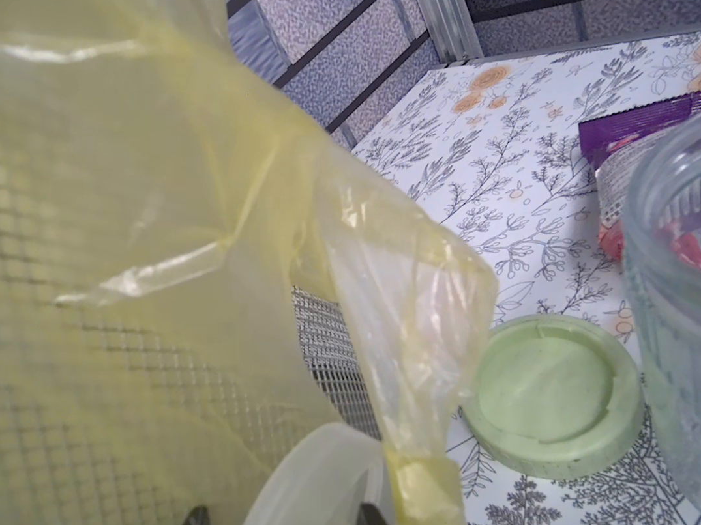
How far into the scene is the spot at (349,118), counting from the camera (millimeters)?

I'd say 604 millimetres.

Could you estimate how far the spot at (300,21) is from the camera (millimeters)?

Approximately 532 millimetres.

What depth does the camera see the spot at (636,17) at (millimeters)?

The camera is 511 millimetres from the spot at (636,17).

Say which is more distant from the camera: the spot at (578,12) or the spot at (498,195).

It would be the spot at (578,12).

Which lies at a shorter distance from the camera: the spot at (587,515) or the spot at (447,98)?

The spot at (587,515), it seems.

